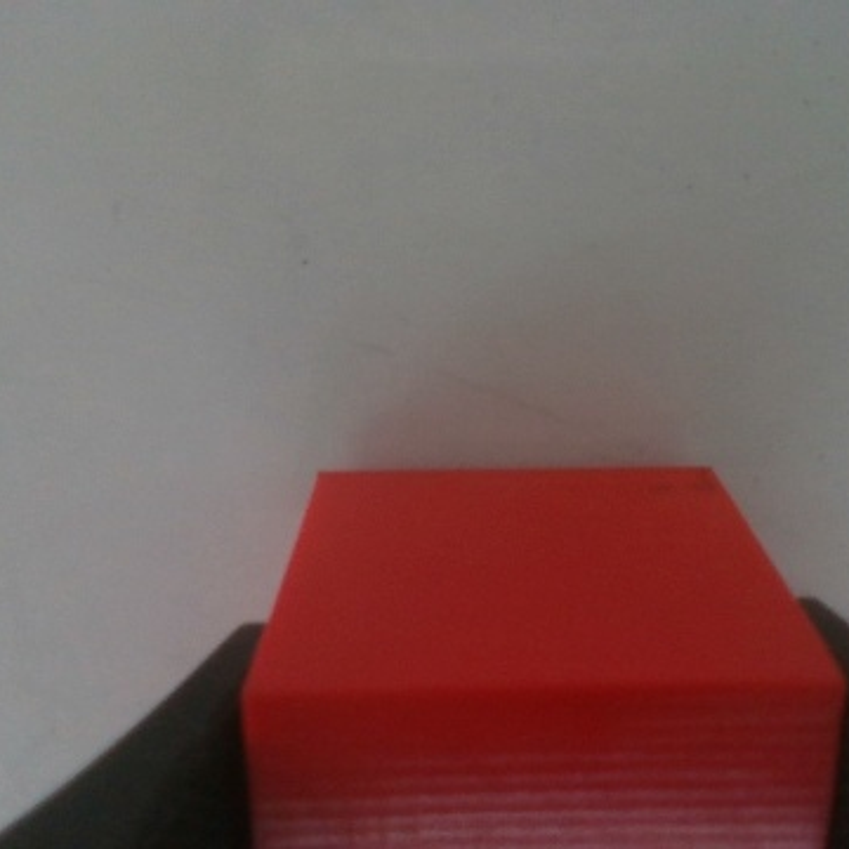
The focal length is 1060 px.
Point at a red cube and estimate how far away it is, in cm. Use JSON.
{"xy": [545, 680], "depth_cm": 9.0}
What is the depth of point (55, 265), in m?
0.130
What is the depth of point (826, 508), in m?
0.145
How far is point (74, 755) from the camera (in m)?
0.147
